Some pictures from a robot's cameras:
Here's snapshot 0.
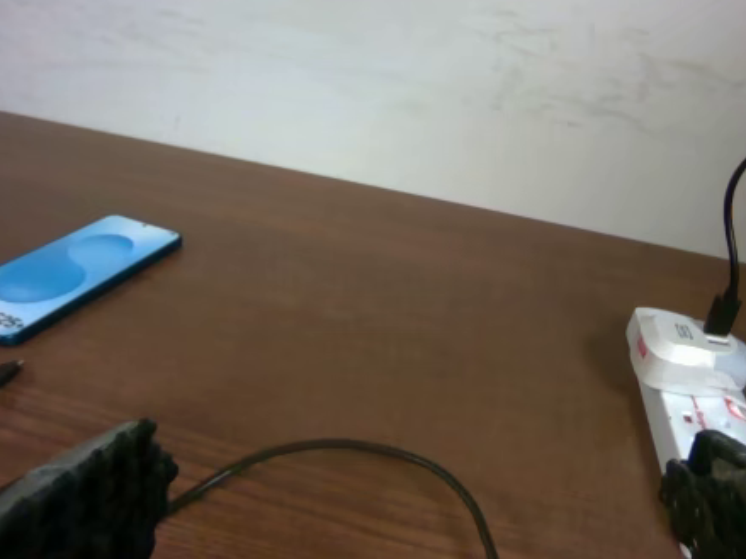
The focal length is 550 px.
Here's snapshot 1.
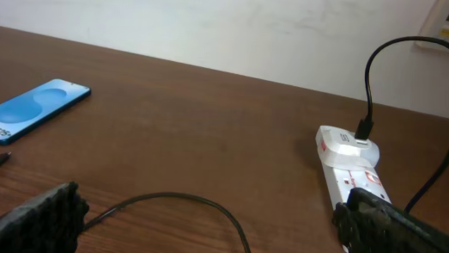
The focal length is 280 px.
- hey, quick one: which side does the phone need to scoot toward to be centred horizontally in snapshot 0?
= right
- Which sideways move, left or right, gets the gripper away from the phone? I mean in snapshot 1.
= right
